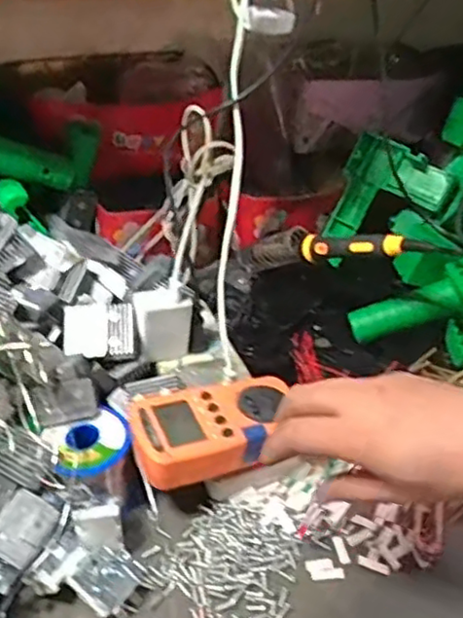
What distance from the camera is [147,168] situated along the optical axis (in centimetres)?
73.7

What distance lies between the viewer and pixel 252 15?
542 millimetres

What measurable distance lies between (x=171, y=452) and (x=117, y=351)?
0.126 meters

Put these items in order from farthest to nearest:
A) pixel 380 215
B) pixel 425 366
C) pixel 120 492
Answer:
pixel 380 215
pixel 425 366
pixel 120 492

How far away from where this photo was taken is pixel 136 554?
0.465 m

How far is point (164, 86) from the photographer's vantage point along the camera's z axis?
74.1 cm

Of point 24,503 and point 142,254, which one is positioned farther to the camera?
point 142,254

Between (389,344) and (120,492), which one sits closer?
(120,492)

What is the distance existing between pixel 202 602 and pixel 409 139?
0.670 meters

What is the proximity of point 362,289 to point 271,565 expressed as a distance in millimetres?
367

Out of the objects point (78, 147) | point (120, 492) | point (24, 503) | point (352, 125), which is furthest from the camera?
point (352, 125)

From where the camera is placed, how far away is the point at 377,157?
78.3cm

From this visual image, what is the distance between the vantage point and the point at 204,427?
479 mm

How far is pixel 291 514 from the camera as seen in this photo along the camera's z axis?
0.490 meters

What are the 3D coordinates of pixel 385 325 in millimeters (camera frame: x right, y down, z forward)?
(146, 16, 627)

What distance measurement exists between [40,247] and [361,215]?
0.365 m

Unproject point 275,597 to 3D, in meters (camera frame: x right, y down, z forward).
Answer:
(0.030, 0.198, 0.442)

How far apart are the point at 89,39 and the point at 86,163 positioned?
0.763 feet

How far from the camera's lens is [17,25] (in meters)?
0.806

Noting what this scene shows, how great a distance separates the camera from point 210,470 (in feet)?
1.520

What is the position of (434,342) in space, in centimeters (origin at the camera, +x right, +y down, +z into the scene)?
(19.6, 3.3, 63.9)

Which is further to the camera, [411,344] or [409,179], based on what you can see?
[409,179]

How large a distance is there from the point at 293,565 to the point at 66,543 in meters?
0.159
